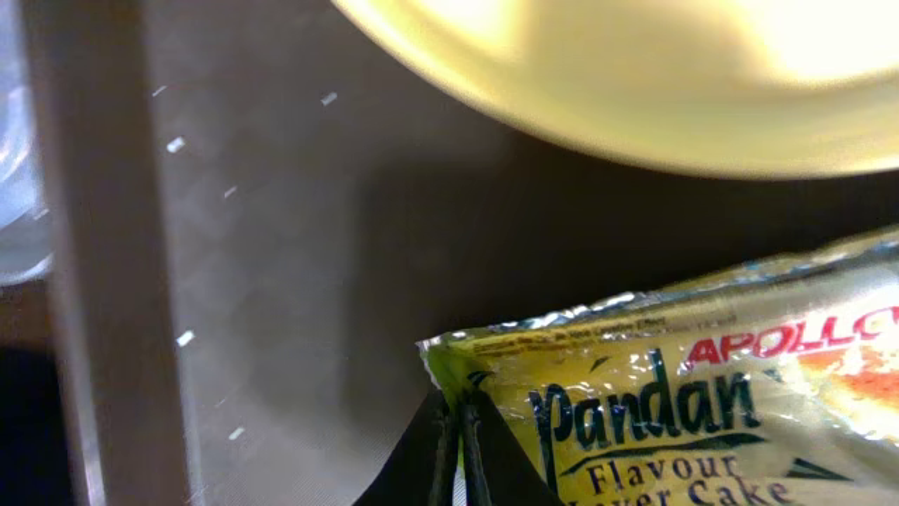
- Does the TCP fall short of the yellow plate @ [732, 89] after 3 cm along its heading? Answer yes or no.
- No
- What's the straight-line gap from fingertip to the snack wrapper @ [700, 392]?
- Around 0.050 m, I'd say.
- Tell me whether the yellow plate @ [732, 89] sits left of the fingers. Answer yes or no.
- No
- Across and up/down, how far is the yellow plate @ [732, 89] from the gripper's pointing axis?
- Shift 0.051 m right and 0.063 m up.
